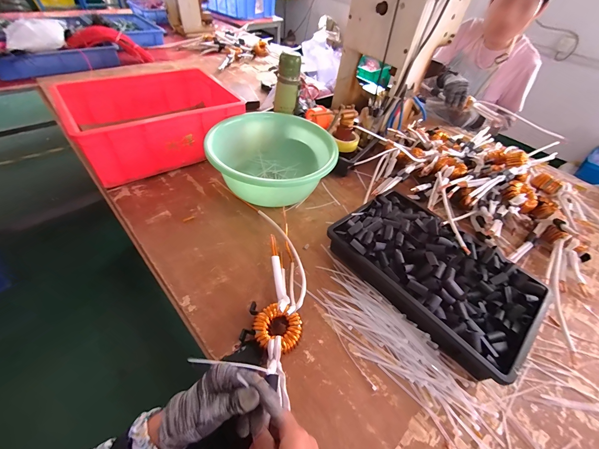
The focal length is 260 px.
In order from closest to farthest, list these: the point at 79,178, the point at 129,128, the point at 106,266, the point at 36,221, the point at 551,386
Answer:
the point at 551,386 → the point at 129,128 → the point at 36,221 → the point at 106,266 → the point at 79,178

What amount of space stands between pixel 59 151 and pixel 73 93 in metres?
1.519

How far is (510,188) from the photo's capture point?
0.640 metres

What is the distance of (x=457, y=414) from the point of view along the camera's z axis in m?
0.387

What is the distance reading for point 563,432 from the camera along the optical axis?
0.384 m

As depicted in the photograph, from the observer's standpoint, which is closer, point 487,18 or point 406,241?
point 406,241

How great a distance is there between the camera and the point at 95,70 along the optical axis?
40.52 inches

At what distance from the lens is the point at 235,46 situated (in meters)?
1.297

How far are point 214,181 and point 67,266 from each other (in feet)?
3.925

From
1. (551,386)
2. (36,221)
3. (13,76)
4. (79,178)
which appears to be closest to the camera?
(551,386)

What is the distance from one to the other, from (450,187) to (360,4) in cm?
57.1

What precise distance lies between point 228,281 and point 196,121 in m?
0.408

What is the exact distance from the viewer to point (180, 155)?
68.2 centimetres

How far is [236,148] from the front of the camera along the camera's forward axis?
28.11 inches

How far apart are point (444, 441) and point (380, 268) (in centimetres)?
25.4

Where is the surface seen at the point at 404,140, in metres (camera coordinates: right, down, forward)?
(0.348, -0.278, 0.874)

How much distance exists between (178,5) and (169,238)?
5.273 ft

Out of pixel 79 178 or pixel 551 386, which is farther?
pixel 79 178

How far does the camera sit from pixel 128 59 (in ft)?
3.703

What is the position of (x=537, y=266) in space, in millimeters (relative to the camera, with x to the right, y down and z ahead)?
(540, 96, 596)

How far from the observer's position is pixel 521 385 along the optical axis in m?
0.422

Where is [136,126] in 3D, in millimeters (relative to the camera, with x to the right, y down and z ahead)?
(-355, -214, 575)

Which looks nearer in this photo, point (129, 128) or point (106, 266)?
point (129, 128)
